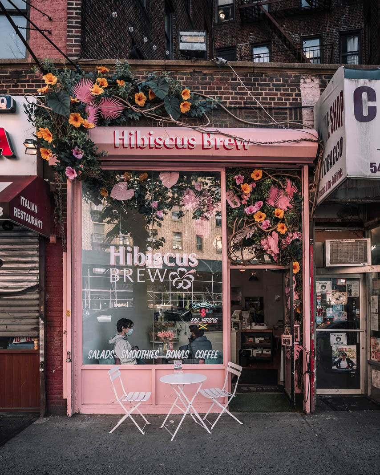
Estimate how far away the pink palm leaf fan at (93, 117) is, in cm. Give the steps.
Edges: (93, 105), (94, 125)
True span ≈ 30.9 cm
Span in pixels = √((94 − 93)² + (125 − 105)²) = 20 px
Focal length ≈ 400 px
Distance = focal length × true span / span in pixels = 400 × 30.9 / 20 = 618.0 cm
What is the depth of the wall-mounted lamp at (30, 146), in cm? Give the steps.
Edges: (30, 138), (30, 155)
True span ≈ 25.5 cm
Span in pixels = 155 − 138 = 17 px
Distance = focal length × true span / span in pixels = 400 × 25.5 / 17 = 600.0 cm
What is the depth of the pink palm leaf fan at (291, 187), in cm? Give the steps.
Edges: (289, 179), (289, 198)
True span ≈ 30.9 cm
Span in pixels = 198 − 179 = 19 px
Distance = focal length × true span / span in pixels = 400 × 30.9 / 19 = 650.5 cm
